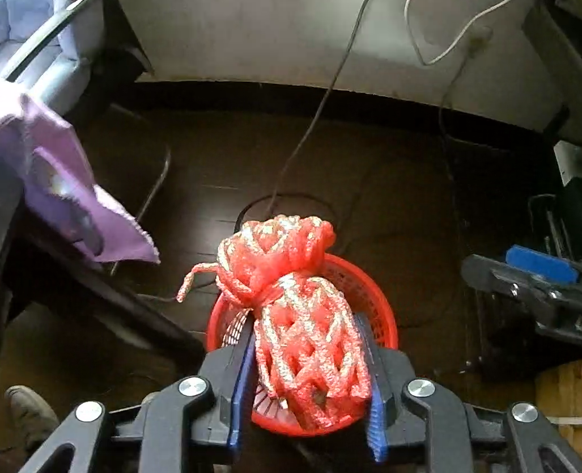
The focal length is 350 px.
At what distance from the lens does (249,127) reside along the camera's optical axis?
1023 mm

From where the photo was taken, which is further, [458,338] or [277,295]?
[458,338]

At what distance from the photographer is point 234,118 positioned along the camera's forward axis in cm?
103.7

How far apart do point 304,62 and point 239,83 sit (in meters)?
0.201

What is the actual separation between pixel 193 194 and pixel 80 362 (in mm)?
555

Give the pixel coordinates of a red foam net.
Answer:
[301, 319]

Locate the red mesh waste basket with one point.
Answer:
[373,296]

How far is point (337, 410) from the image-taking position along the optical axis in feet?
0.281

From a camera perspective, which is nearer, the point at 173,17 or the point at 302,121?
the point at 173,17

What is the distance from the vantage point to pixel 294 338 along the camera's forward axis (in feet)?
0.304

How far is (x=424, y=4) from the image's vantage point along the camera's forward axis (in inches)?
25.46

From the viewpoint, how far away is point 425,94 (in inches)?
35.39

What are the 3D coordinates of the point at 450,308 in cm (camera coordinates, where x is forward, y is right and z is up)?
(80.7, 40.3, -18.4)

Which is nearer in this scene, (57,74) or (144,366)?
(57,74)

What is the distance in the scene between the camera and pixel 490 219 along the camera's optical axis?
92.1 centimetres

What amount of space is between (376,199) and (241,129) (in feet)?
1.490

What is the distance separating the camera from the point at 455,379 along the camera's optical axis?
2.349 feet

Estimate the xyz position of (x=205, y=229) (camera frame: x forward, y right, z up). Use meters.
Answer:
(0.869, -0.217, 0.016)

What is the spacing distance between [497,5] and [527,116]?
456mm
